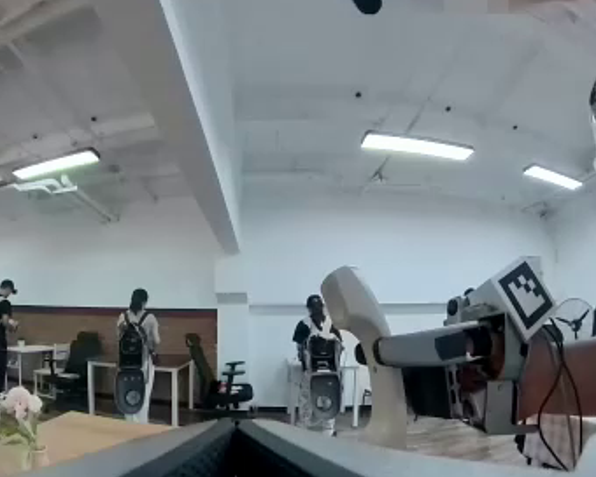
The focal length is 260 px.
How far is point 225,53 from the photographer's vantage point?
2049 millimetres

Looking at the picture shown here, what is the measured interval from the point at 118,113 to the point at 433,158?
3.92m

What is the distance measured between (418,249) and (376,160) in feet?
4.81

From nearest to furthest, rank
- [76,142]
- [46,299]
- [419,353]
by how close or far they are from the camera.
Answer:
[419,353] < [76,142] < [46,299]

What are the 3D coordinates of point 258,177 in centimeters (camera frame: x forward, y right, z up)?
(367.2, -52.2, 84.4)

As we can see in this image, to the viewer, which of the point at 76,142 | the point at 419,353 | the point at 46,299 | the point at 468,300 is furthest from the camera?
the point at 46,299

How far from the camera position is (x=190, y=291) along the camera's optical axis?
11.107 ft

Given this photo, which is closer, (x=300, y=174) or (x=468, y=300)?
(x=468, y=300)

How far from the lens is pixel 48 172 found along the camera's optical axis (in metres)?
2.23

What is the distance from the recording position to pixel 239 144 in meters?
3.12

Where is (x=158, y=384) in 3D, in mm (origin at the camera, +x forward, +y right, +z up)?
(2897, -1860, -1993)

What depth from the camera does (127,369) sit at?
2008 mm

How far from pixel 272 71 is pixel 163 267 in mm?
2793

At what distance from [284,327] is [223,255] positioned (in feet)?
4.20

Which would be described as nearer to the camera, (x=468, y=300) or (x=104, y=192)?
(x=468, y=300)

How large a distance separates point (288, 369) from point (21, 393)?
3.17 m

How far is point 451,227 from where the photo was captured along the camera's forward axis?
14.102 ft

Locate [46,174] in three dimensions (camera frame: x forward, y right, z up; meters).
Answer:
(2.232, -2.812, 0.916)

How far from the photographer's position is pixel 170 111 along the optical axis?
3.558ft

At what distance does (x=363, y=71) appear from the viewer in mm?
2474

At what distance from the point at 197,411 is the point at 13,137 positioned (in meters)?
4.35

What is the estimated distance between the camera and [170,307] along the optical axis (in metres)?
3.27

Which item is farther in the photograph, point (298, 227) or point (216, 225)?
point (298, 227)
